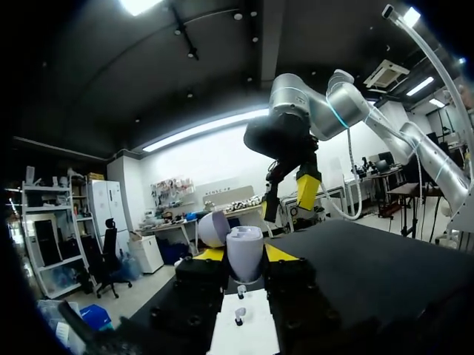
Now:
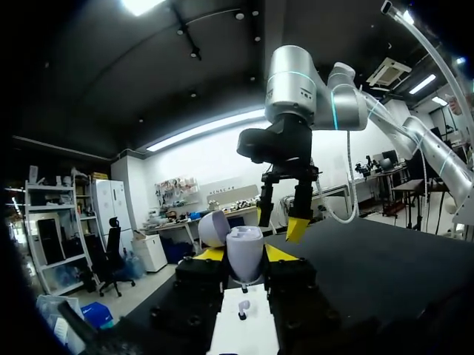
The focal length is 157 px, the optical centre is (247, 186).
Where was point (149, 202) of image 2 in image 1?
[145, 202]
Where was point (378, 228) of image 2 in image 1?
[372, 231]
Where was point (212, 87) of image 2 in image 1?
[210, 88]
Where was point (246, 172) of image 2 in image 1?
[243, 173]
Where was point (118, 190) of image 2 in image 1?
[114, 191]
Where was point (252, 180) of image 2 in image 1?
[249, 180]
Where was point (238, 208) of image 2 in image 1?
[234, 209]
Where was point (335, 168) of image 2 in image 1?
[332, 169]
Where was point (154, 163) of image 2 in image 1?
[150, 164]
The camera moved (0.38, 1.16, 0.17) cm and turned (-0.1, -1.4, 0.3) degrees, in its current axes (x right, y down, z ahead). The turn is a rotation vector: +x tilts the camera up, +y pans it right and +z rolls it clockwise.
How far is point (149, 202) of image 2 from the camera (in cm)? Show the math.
In image 1: (145, 202)
Lens distortion: too large to triangulate
Depth by eye ~ 336.8 cm
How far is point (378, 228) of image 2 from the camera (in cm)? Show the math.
In image 1: (372, 231)
Lens distortion: too large to triangulate
Depth by eye ~ 34.3 cm
